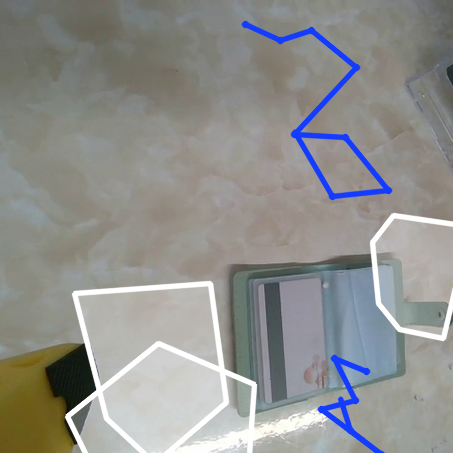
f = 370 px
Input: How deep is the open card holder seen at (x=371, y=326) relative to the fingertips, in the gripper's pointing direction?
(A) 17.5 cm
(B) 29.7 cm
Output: (A)
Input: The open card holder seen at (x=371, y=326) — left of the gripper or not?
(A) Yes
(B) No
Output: (B)
